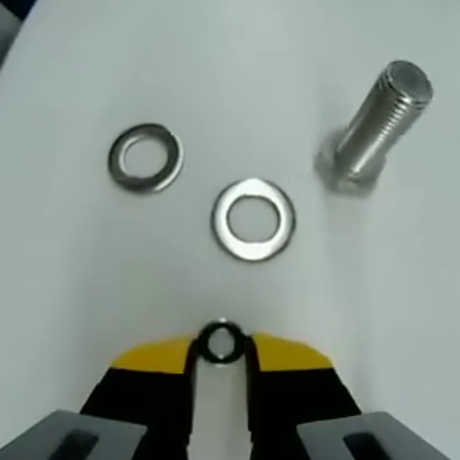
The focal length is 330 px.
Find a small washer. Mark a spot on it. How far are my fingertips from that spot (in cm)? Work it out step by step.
Where the fingertips would meet: pixel (217, 344), depth ~ 12.5 cm
Small washer: pixel (247, 189), depth ~ 14.4 cm
Ahead = object depth - fingertip depth = 14.4 - 12.5 = 1.9 cm
Right of the fingertips ~ 1.3 cm
Down from the fingertips ~ -6.3 cm
Distance = sqrt(ahead**2 + right**2 + down**2) = sqrt(1.9**2 + 1.3**2 + (-6.3)**2) = 6.7 cm
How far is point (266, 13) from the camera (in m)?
0.189
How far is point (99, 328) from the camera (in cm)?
12.5
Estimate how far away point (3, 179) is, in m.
0.153
